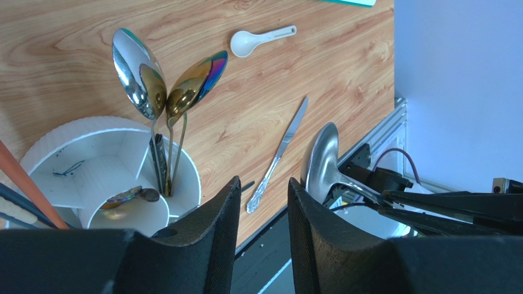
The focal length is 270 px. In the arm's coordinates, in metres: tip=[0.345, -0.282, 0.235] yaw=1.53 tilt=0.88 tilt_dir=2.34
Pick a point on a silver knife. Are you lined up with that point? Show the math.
Silver knife: at (253, 203)
Where the gripper would land if lowered vertically: (144, 124)
Offset right in the picture ≈ 0.167 m
Offset up in the picture ≈ -0.160 m
Picture right, in the arm's axes = (cos(yaw), sin(yaw)) = (cos(1.53), sin(1.53)) = (0.041, 0.999)
Picture up, in the arm's axes = (-sin(yaw), cos(yaw)) = (-0.999, 0.041)
Move = offset right × picture right + offset up × picture up = 0.167 × (0.041, 0.999) + (-0.160) × (-0.999, 0.041) = (0.167, 0.160) m
Target = tip + move = (0.345, -0.282) + (0.167, 0.160) = (0.512, -0.122) m
Length of the move = √(0.167² + 0.160²) = 0.231 m
Lined up (within 0.02 m)? 0.231 ≥ 0.02, so no
